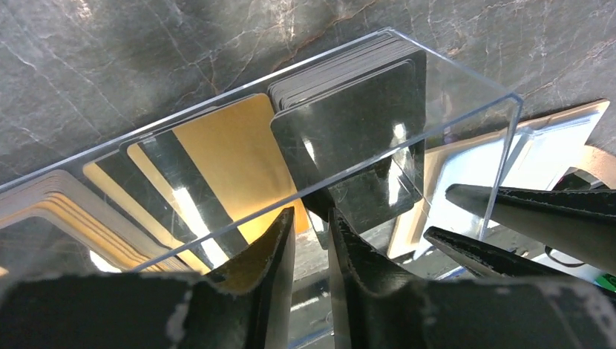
Q: Can you tell how far the surface at (24,194) is from the camera in mm? Use a full sentence.
A: The distance between the camera and the surface at (24,194) comes out to 115 mm.
Q: depth from camera for the surface at (368,12)
Use mm. Tell me briefly.
A: The surface at (368,12) is at a depth of 120 mm.
Q: delta depth the surface at (158,85) vs the surface at (125,300) in mm? Answer in a sentence.
A: Along the optical axis, the surface at (158,85) is offset behind the surface at (125,300) by 79 mm.
Q: Which is farther away in this picture, the surface at (61,333) or the surface at (390,82)? Answer in a sentence.
A: Of the surface at (61,333) and the surface at (390,82), the one sitting further away is the surface at (390,82).
Q: Give me the direct distance from the surface at (158,85) to the surface at (125,300). Use mm. Answer in a sentence.
A: distance from the surface at (158,85) to the surface at (125,300) is roughly 96 mm
Q: How far is the surface at (338,258) from where the picture was taken in mm? Answer in a sentence.
A: Seen from the camera, the surface at (338,258) lies at a depth of 88 mm.
